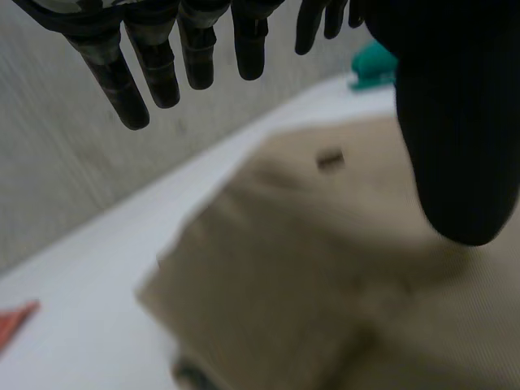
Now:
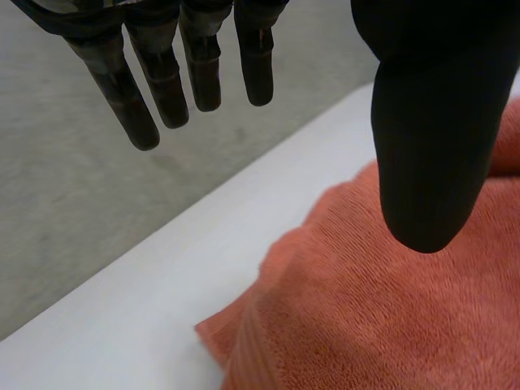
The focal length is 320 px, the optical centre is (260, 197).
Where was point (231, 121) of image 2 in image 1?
[170, 114]
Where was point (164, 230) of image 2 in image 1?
[85, 229]
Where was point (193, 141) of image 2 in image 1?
[124, 135]
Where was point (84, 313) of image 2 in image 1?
out of view
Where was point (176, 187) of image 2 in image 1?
[104, 183]
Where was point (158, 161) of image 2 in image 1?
[82, 155]
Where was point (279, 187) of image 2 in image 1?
[199, 189]
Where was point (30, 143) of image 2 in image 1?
out of view
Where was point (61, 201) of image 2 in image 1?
out of view
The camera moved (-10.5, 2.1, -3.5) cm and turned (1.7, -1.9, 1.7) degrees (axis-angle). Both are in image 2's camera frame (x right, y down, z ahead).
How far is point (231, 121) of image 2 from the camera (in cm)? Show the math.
Match in image 1: (170, 114)
Lens distortion: small
With the camera's turn undone = (170, 114) rotated by (-1.7, 1.9, -1.7) degrees = (180, 127)
Shift in x = 180 - 231 = -51 px
Pixels from centre = 180 - 260 = -80 px
Depth = (focal length * move right - pixels from centre * move ahead) / shift = (320 * (-10.5) - (-80) * (-3.5)) / (-51) = (-3360 - 280) / (-51) = -3640 / (-51) = 71.4 cm
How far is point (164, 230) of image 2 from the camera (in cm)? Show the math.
Match in image 1: (85, 229)
Lens distortion: small
With the camera's turn undone = (85, 229) rotated by (-1.7, 1.9, -1.7) degrees = (99, 243)
Shift in x = 99 - 164 = -65 px
Pixels from centre = 99 - 260 = -161 px
Depth = (focal length * move right - pixels from centre * move ahead) / shift = (320 * (-10.5) - (-161) * (-3.5)) / (-65) = (-3360 - 563.5) / (-65) = -3923.5 / (-65) = 60.4 cm
